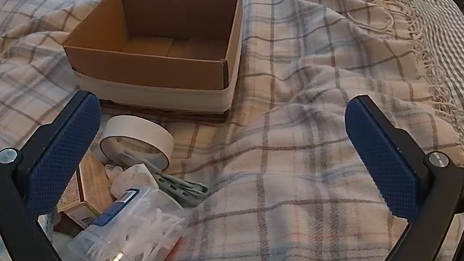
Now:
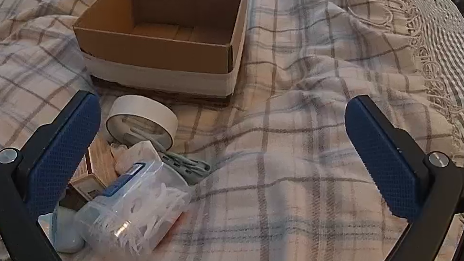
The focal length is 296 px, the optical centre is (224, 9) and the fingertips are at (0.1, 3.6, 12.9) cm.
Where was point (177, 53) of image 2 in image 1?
[170, 69]
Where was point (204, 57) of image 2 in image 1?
[198, 74]
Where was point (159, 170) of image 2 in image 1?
[154, 195]
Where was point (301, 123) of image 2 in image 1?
[301, 139]
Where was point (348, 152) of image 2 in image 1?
[352, 170]
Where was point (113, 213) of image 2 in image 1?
[106, 243]
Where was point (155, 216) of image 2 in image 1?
[151, 244]
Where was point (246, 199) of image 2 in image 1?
[245, 224]
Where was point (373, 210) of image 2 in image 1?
[379, 231]
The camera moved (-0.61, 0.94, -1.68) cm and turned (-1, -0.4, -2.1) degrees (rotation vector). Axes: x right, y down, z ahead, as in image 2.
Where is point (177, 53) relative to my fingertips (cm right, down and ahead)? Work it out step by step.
Match in image 1: (170, 69)
Lens distortion: small
Without the rotation = (170, 69) rotated by (1, 0.4, 2.1) degrees = (170, 62)
Disparity in y = 62 - 53 = 9 px, too small to triangulate
Depth ~ 35.1 cm
Right of the camera = (x - centre x) * depth / focal length = (177 - 224) * 35.1 / 296 = -5.6 cm
Down from the camera = (y - centre y) * depth / focal length = (53 - 9) * 35.1 / 296 = 5.2 cm
Offset = (right, down, depth) - fingertips = (-5.6, 5.2, 35.1) - (0.1, 3.6, 12.9) = (-5.7, 1.6, 22.2) cm
If I closed now, would that point be between the fingertips? no
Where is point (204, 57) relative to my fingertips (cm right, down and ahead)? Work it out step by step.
Match in image 1: (198, 74)
Lens distortion: small
Without the rotation = (198, 74) rotated by (1, 0.4, 2.1) degrees = (198, 68)
Disparity in y = 68 - 57 = 11 px
Pixels from centre = 68 - 9 = 59 px
Depth = (focal length * move down - pixels from centre * move ahead) / disparity = (296 * 0.94 - 59 * (-1.68)) / 11 = (278.24 - (-99.12)) / 11 = 377.36 / 11 = 34.3 cm
Right of the camera = (x - centre x) * depth / focal length = (204 - 224) * 34.3 / 296 = -2.3 cm
Down from the camera = (y - centre y) * depth / focal length = (57 - 9) * 34.3 / 296 = 5.6 cm
Offset = (right, down, depth) - fingertips = (-2.3, 5.6, 34.3) - (0.1, 3.6, 12.9) = (-2.4, 2.0, 21.4) cm
If I closed now, would that point be between the fingertips? no
